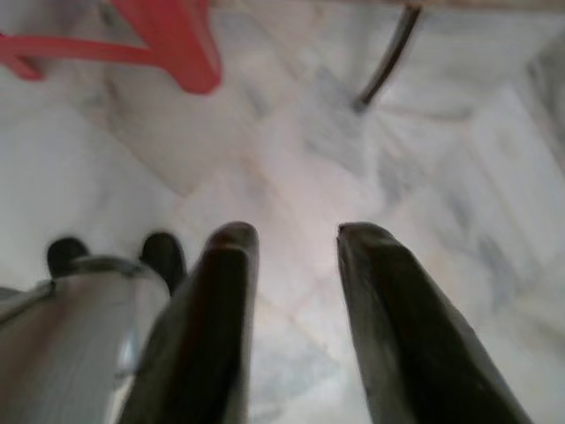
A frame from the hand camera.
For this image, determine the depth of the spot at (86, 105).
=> Along the camera's viewing axis, the spot at (86, 105) is 58.8 centimetres out.
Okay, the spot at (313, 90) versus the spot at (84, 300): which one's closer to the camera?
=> Of the spot at (313, 90) and the spot at (84, 300), the lower depth value goes to the spot at (84, 300).
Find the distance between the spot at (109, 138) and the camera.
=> Looking through the camera, the spot at (109, 138) is about 59.2 centimetres away.
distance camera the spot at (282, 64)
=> From where the picture was taken, the spot at (282, 64) is about 60.7 centimetres away.
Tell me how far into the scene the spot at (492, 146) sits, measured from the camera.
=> In camera coordinates, the spot at (492, 146) has a depth of 64.2 centimetres.
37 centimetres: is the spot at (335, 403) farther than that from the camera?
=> yes
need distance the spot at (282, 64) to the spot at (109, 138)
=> The vector from the spot at (282, 64) to the spot at (109, 138) has a length of 31.8 centimetres.
